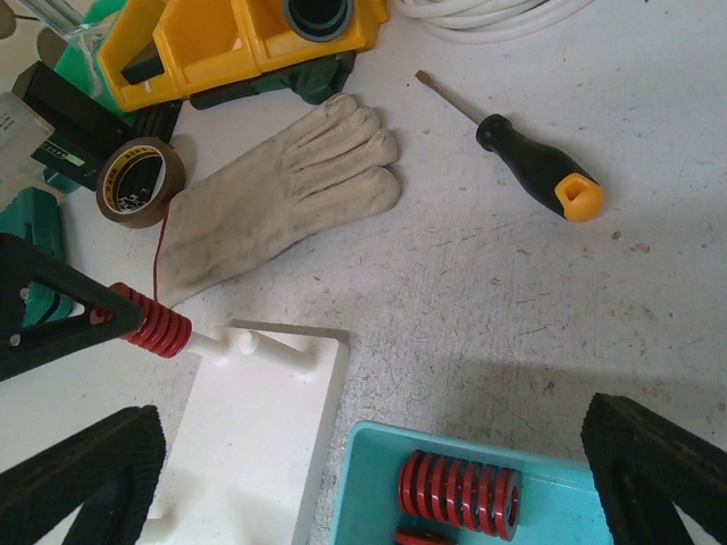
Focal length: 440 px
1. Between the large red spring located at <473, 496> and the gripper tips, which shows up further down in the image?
The large red spring located at <473, 496>.
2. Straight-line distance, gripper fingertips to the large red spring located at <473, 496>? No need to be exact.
Roughly 13 centimetres.
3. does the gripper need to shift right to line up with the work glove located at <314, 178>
no
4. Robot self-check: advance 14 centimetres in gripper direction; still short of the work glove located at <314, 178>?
yes
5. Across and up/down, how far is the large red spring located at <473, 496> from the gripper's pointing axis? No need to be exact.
5 centimetres right and 11 centimetres down.
